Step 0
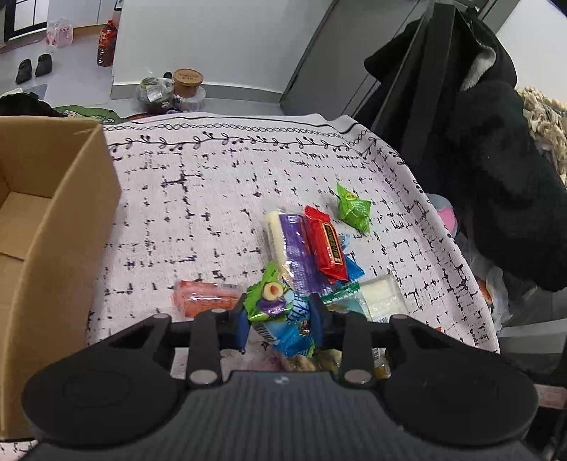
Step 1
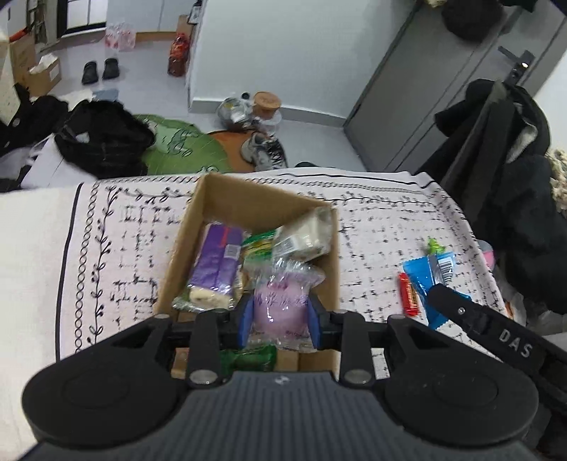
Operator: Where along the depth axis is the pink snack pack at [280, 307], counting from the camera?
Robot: roughly 133 mm
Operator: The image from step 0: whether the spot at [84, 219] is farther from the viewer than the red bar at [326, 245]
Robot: no
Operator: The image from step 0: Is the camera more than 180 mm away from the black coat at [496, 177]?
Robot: yes
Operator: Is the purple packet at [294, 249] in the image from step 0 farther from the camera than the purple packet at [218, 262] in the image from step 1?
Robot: no
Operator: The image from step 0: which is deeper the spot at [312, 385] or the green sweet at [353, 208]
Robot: the green sweet at [353, 208]
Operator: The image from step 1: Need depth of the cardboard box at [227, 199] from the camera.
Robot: roughly 294 mm
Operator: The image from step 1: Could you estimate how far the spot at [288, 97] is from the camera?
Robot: roughly 1270 mm
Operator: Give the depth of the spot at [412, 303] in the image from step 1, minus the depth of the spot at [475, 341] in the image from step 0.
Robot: 101 mm
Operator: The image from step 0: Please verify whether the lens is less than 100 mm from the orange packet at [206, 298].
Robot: no
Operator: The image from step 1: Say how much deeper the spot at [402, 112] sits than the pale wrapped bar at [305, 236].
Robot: roughly 829 mm
